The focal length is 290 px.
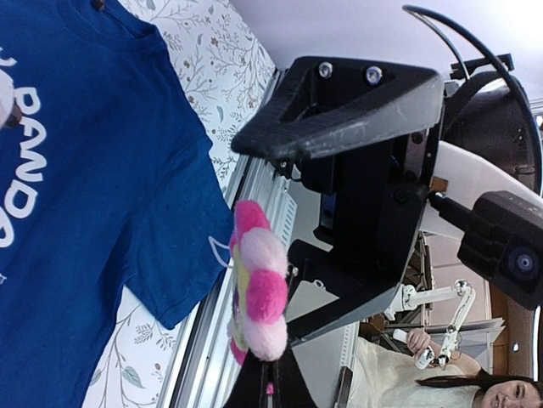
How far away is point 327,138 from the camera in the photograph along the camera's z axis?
0.072 metres

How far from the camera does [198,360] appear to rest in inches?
11.94

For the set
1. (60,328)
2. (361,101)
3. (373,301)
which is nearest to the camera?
(361,101)

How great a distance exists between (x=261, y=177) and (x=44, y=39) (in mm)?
374

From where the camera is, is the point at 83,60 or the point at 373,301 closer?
the point at 373,301

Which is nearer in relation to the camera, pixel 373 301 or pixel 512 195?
pixel 512 195

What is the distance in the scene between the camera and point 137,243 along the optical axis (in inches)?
10.43

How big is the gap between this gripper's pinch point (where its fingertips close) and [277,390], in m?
0.032

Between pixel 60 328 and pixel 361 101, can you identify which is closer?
pixel 361 101

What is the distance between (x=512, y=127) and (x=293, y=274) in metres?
0.160

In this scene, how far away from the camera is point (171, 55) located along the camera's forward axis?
351mm

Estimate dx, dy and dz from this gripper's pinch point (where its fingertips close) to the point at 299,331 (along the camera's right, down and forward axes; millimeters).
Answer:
(13, 3, 22)

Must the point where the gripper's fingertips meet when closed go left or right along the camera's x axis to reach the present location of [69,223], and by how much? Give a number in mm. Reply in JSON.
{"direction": "left", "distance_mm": 176}

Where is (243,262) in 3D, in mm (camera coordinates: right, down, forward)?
(-7, 18, 81)

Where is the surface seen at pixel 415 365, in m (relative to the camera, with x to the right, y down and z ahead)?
(0.520, 0.591, 0.824)

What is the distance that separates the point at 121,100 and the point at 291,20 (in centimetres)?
45.3

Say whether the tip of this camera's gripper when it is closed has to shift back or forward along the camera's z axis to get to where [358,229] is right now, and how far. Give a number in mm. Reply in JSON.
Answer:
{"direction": "forward", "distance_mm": 62}

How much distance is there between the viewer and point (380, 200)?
0.139 meters

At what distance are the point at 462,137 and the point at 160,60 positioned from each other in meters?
0.336

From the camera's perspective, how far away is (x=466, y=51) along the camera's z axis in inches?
18.71

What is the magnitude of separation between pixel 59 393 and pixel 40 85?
0.904ft

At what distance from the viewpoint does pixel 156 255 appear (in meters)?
0.287

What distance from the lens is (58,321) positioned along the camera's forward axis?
185 millimetres

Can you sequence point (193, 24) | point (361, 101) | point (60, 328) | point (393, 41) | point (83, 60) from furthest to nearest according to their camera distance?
1. point (393, 41)
2. point (193, 24)
3. point (83, 60)
4. point (60, 328)
5. point (361, 101)

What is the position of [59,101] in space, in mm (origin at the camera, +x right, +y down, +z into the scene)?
(-198, -93, 214)

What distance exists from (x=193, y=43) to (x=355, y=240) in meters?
0.386

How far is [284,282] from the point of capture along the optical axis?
0.259 feet
